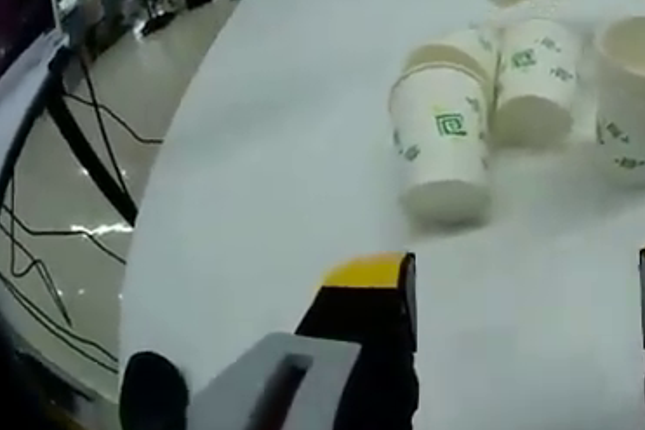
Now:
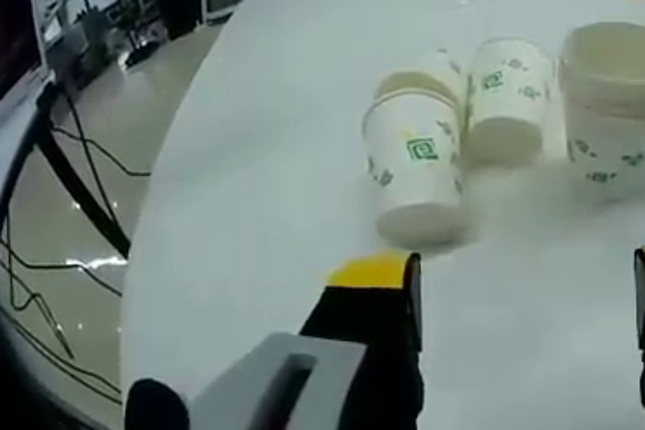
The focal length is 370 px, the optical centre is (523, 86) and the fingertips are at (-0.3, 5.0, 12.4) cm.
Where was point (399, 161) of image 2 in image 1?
[427, 136]
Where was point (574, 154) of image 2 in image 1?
[604, 138]
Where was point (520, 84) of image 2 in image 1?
[552, 64]
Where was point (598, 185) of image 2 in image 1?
[627, 171]
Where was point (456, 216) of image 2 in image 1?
[482, 195]
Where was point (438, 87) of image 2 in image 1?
[469, 63]
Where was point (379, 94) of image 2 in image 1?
[408, 66]
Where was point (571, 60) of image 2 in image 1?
[602, 47]
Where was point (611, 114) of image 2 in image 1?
[643, 100]
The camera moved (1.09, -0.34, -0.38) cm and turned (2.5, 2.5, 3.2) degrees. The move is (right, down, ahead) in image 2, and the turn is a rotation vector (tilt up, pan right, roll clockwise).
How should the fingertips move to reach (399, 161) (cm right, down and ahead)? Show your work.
Same point in image 1: (427, 136)
Lens distortion: too large to triangulate
Estimated depth ≈ 20.6 cm
Right of the camera ≈ -7.3 cm
Down from the camera ≈ 4.4 cm
From the fingertips = (right, down, depth) − fingertips = (-7.3, 4.4, 20.6) − (-0.3, 5.0, 12.4) = (-7.0, -0.6, 8.2) cm
Between the fingers? no
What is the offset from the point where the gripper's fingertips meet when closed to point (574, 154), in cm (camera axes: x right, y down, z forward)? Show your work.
Same point in image 1: (604, 138)
Lens distortion: too large to triangulate
Estimated depth ≈ 23.3 cm
Right of the camera = (x − centre x) × depth ÷ focal length = (574 − 523) × 23.3 ÷ 370 = 3.2 cm
Down from the camera = (y − centre y) × depth ÷ focal length = (154 − 86) × 23.3 ÷ 370 = 4.3 cm
From the fingertips = (right, down, depth) − fingertips = (3.2, 4.3, 23.3) − (-0.3, 5.0, 12.4) = (3.5, -0.7, 10.9) cm
Between the fingers? no
